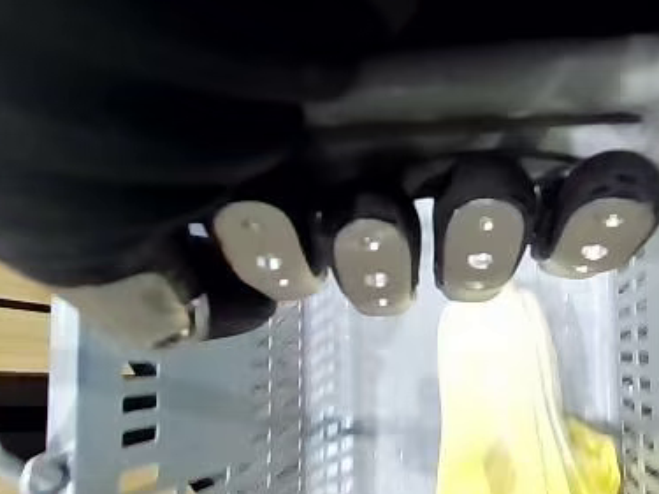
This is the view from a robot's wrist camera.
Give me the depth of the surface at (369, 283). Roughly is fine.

about 4 inches

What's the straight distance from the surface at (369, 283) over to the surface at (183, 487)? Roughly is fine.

about 8 inches

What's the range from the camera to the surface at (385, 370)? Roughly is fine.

about 14 inches

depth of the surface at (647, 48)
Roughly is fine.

about 3 inches

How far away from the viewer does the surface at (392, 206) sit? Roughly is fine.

about 3 inches

